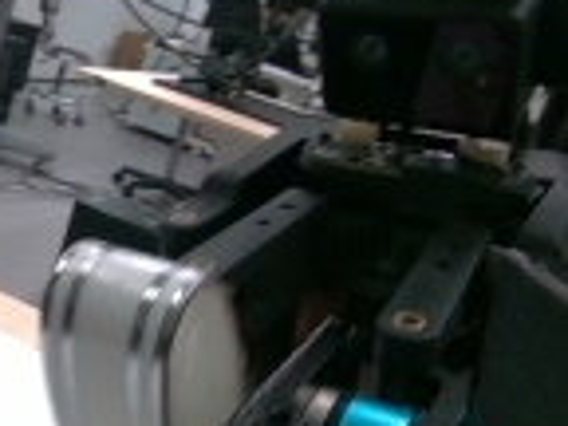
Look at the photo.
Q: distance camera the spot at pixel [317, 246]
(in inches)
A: 7.7 in
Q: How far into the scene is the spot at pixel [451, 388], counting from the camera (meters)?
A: 0.143 m
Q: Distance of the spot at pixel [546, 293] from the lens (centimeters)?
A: 9.3 cm
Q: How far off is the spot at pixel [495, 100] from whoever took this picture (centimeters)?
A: 20.2 cm
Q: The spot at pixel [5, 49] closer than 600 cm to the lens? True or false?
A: True
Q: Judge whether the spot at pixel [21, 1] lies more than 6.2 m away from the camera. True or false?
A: False
